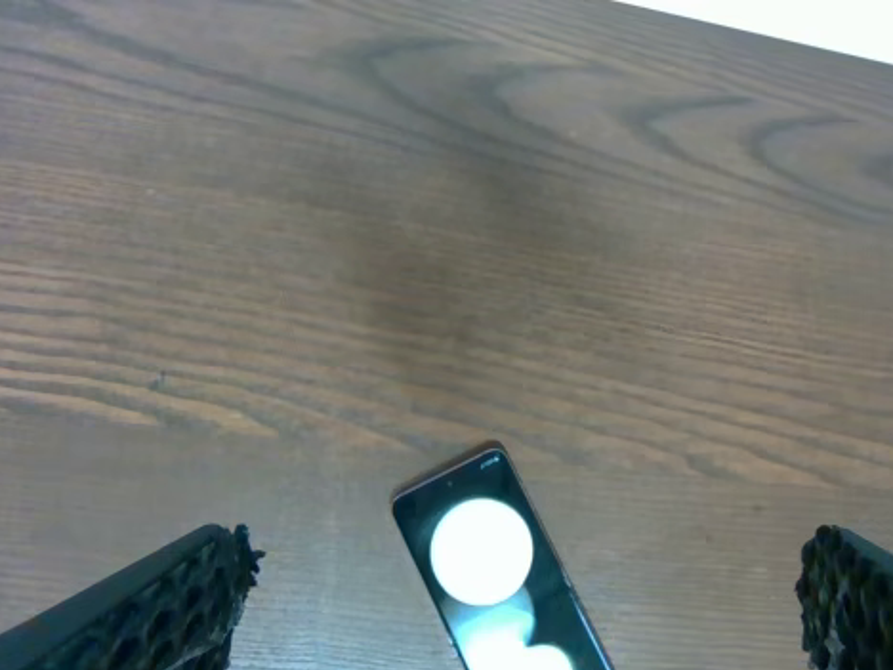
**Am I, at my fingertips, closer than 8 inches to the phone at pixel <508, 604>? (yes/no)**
No

